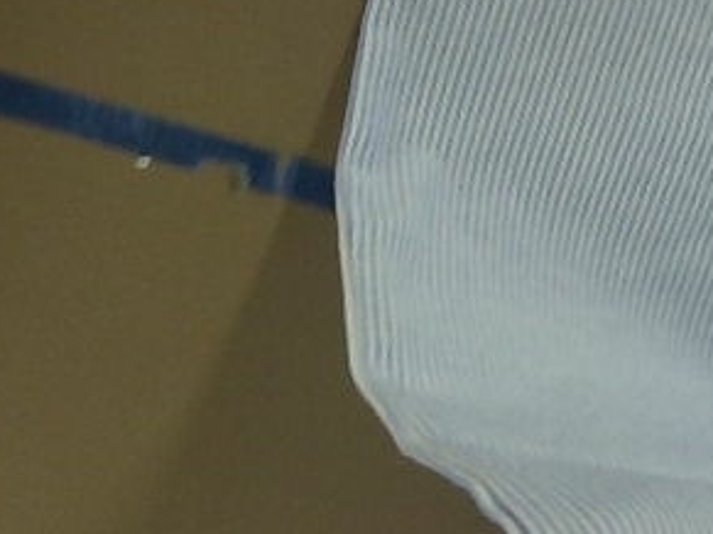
Query: What distance separates the surface at (x=101, y=170) from the surface at (x=577, y=248)? Round it. Answer in a sentence.
Result: From the surface at (x=101, y=170) to the surface at (x=577, y=248) it is 12 cm.
Query: Depth to the surface at (x=361, y=184), please. Round it. Answer in a sentence.
Result: The picture puts the surface at (x=361, y=184) at a depth of 27 cm.
Query: How far from the surface at (x=361, y=184) is the surface at (x=150, y=378)? Round it. Answer in a sentence.
Result: Taking depth into account, the surface at (x=150, y=378) and the surface at (x=361, y=184) are 7 cm apart.
Query: If I'm looking through this camera, how far away is the surface at (x=101, y=170)? Round it. Answer in a sentence.
Result: The depth at the surface at (x=101, y=170) is 27 cm.
Query: If I drew a straight line from the surface at (x=388, y=206) to the surface at (x=474, y=99), how long would it be? Round it. Answer in a sentence.
Result: In the real scene, the surface at (x=388, y=206) and the surface at (x=474, y=99) are separated by 3 cm, point to point.
